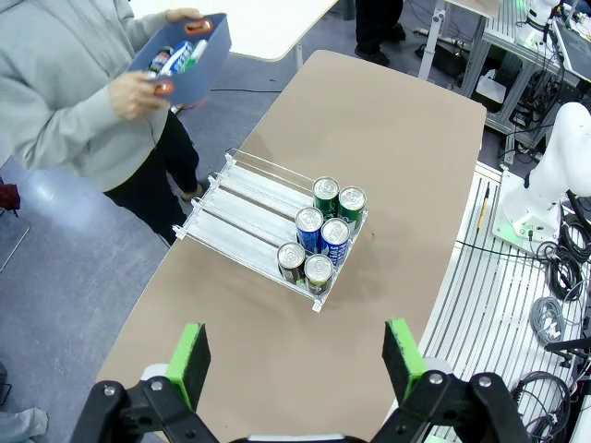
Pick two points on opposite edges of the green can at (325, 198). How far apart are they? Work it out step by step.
True span ≈ 4.4 cm
Edges: (314, 198), (337, 198)
Apparent span = 337 − 314 = 23 px
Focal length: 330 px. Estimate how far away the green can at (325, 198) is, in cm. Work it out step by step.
Depth = focal length × true span ÷ apparent span = 330 × 4.4 ÷ 23 = 63.1 cm
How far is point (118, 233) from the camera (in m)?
1.787
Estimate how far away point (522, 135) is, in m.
1.780
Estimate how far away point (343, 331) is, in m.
0.652
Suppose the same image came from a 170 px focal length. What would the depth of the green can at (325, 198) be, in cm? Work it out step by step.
Depth = focal length × true span ÷ apparent span = 170 × 4.4 ÷ 23 = 32.5 cm
